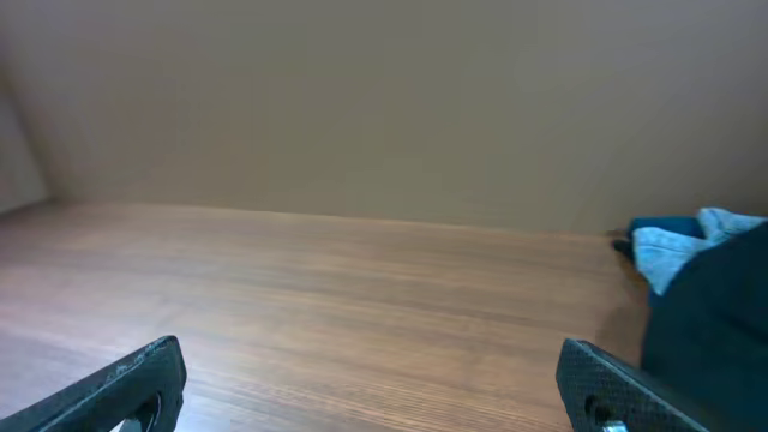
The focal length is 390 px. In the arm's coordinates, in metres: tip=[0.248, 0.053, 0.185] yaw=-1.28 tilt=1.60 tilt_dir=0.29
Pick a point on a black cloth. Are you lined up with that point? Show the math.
Black cloth: pixel (705, 343)
Going straight down, the gripper lands: below the picture
Gap right in the picture ≈ 0.225 m
Gap up in the picture ≈ 0.147 m
Picture right, in the arm's axes = (cos(yaw), sin(yaw)) = (cos(-1.28), sin(-1.28)) = (0.287, -0.958)
Picture up, in the arm's axes = (-sin(yaw), cos(yaw)) = (0.958, 0.287)
Move = gap right * picture right + gap up * picture up = 0.225 * (0.287, -0.958) + 0.147 * (0.958, 0.287) = (0.205, -0.173) m
New position = tip + move = (0.248, 0.053) + (0.205, -0.173) = (0.453, -0.120) m
Length of the move = sqrt(0.205^2 + (-0.173)^2) = 0.268 m
Lined up (within 0.02 m)? 0.268 >= 0.02, so no
